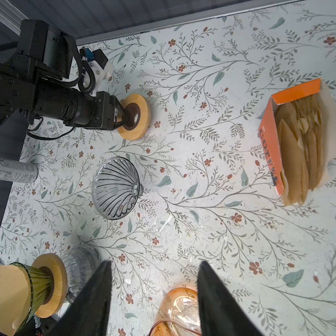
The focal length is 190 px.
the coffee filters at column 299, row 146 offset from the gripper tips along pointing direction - 0.148 m.
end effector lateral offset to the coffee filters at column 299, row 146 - Right 0.177 m.
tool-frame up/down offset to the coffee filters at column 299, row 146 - Up 0.003 m.
